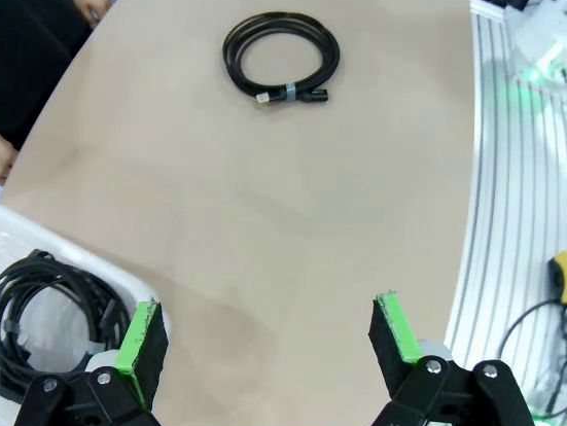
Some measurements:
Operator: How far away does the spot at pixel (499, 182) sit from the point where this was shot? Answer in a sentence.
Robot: The spot at pixel (499, 182) sits about 566 millimeters away.
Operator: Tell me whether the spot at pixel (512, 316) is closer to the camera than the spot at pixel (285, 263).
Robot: nope
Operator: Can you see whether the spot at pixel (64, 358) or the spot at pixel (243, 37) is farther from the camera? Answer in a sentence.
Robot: The more distant is the spot at pixel (243, 37).
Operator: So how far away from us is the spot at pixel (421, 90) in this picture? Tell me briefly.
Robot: About 454 millimeters from the camera.
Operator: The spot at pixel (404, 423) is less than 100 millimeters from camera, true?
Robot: yep
